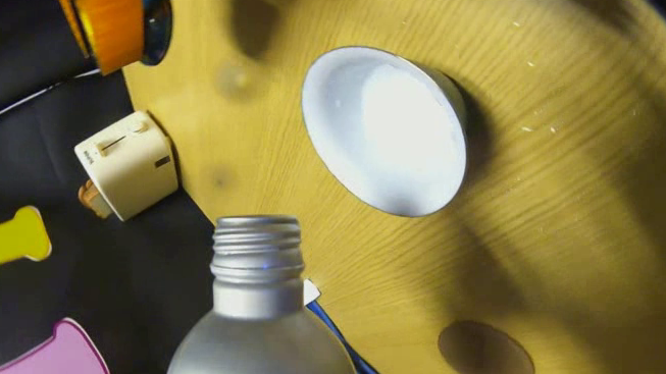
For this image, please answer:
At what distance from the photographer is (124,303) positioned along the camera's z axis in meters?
0.377

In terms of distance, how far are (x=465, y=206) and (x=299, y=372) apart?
0.425ft

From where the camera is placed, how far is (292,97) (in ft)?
0.735

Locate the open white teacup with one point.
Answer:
[386,131]

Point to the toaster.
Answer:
[127, 164]

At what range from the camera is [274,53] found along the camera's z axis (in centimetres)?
20.7

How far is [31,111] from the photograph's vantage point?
0.401 m

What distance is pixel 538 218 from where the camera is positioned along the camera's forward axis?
0.129 meters

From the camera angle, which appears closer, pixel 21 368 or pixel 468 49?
pixel 468 49

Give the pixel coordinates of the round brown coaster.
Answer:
(487, 356)

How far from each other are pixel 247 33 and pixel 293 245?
0.660 feet

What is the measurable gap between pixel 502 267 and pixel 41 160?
0.665m

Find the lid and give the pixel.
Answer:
[156,22]

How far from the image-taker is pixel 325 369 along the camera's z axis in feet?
0.232

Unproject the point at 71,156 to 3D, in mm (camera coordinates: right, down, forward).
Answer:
(-462, -88, 454)

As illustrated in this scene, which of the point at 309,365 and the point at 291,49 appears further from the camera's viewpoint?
the point at 291,49

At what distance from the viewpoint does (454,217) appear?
0.172 metres

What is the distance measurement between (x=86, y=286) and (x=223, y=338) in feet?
1.553

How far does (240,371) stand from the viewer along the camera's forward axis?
62mm

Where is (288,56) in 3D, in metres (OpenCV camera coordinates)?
(-0.025, -0.099, 0.200)

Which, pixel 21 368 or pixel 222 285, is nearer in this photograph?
pixel 222 285
